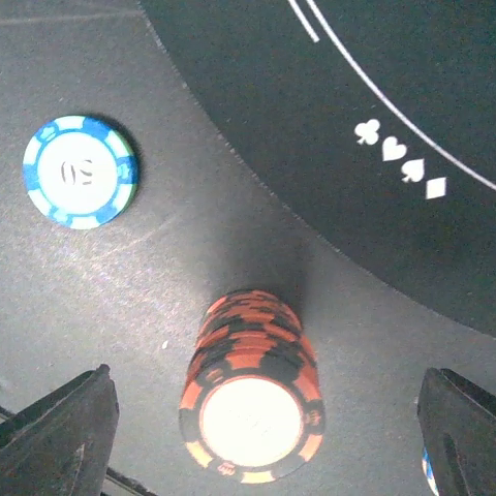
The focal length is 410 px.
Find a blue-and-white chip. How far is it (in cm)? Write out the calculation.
Pixel: (79, 162)
Edge pixels: (38, 130), (120, 212)
Apparent size = √((120 - 38)² + (212 - 130)²) = 116 px
Actual size ≈ 4.0 cm
Depth = focal length × actual size / apparent size = 410 × 4.0 / 116 = 14.1 cm
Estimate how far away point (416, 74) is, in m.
0.14
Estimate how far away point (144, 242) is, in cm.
15.6
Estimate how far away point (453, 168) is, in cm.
14.6
